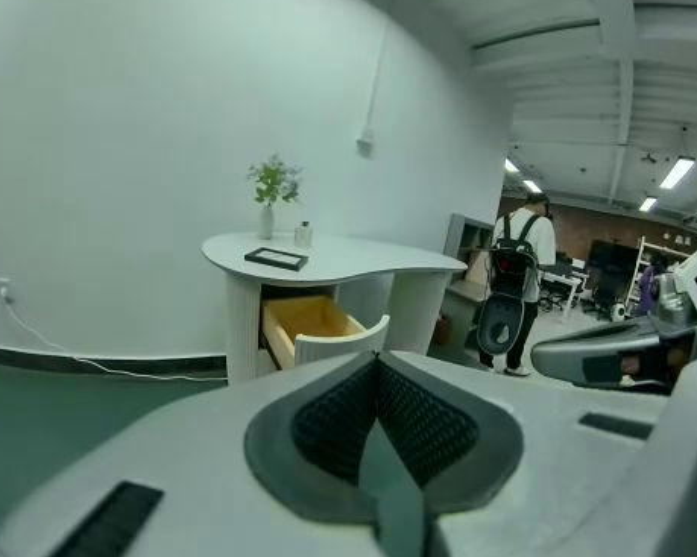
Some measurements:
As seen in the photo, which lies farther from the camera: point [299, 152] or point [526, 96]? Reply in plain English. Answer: Point [526, 96] is deeper.
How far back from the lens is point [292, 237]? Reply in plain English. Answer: It's about 98.4 cm away.
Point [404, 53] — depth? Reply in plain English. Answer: It's about 99.8 cm away.
